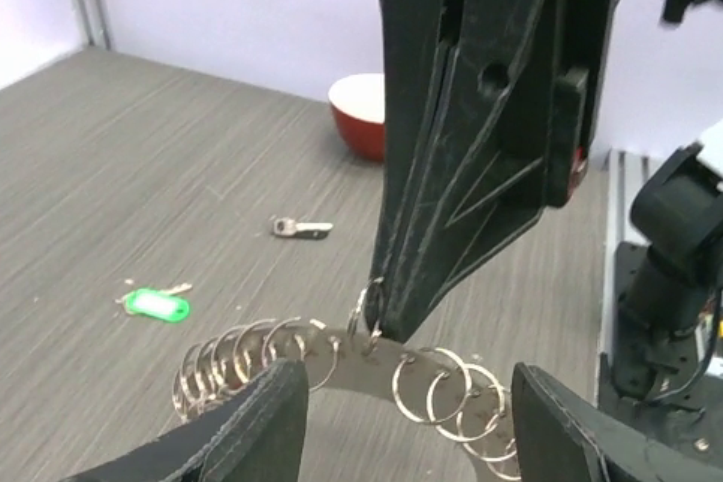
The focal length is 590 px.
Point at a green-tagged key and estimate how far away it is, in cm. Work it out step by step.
Position in the image: (159, 306)
Edge pixels: (125, 297), (189, 312)
Apparent span = sqrt((189 - 125)^2 + (312 - 297)^2) = 66 px
Physical span ≈ 5.2 cm
Depth = focal length * physical span / apparent span = 590 * 5.2 / 66 = 46.5 cm
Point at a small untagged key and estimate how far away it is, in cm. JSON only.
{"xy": [286, 228], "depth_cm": 54.1}
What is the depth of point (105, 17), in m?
0.798
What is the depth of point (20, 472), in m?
0.348
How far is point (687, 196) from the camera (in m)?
0.413
